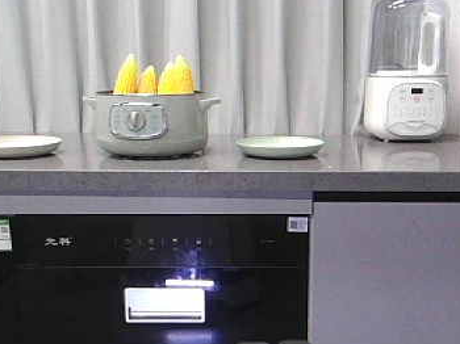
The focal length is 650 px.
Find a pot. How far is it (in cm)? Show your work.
Pixel: (137, 124)
Edges: (93, 123), (206, 124)
Size in pixels = √((206 − 93)² + (124 − 123)²) = 113 px
True size ≈ 23.7 cm
Distance = focal length × true size ÷ size in pixels = 650 × 23.7 ÷ 113 = 136.3 cm
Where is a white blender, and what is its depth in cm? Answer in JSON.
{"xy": [405, 87], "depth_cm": 161.9}
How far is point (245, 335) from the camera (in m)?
1.346
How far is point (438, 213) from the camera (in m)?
1.269
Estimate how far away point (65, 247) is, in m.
1.290
